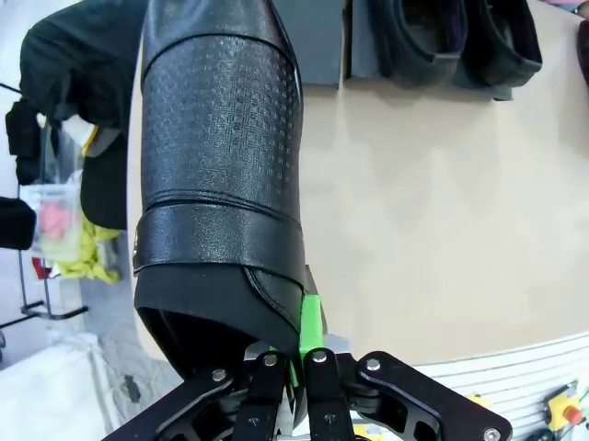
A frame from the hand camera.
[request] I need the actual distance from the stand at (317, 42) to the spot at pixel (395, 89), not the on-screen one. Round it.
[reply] 5 inches
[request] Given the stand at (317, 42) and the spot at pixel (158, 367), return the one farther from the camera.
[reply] the spot at pixel (158, 367)
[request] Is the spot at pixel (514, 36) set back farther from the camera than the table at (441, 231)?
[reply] nope
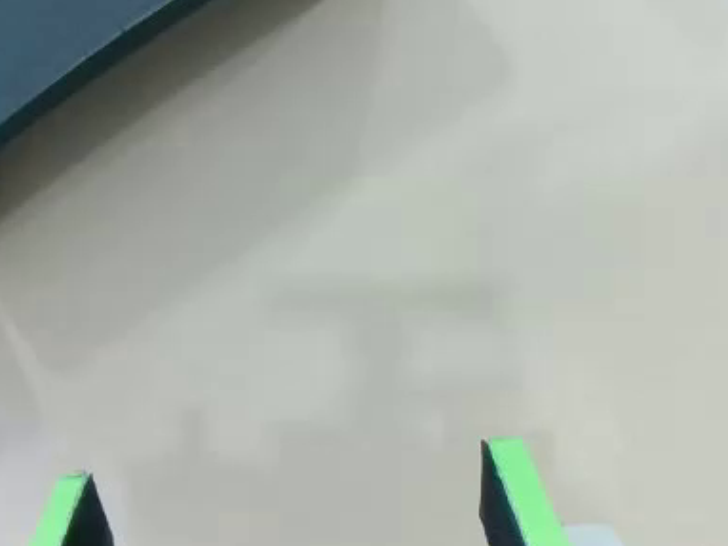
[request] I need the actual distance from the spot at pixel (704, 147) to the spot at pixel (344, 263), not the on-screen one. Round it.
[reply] 6 inches
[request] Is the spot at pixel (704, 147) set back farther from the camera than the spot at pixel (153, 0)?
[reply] yep
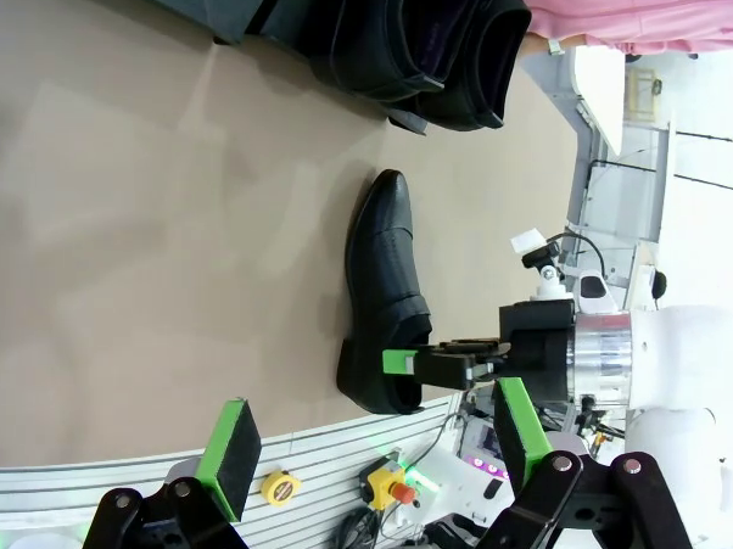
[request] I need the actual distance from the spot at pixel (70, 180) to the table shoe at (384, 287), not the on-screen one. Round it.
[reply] 12 inches
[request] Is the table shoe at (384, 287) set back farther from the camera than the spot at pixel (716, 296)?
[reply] nope
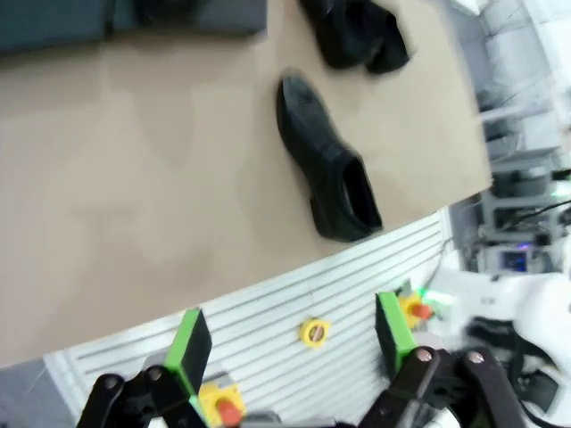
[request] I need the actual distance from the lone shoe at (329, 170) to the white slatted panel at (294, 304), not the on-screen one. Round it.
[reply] 13 inches
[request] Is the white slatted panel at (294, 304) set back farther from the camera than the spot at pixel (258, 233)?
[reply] yep
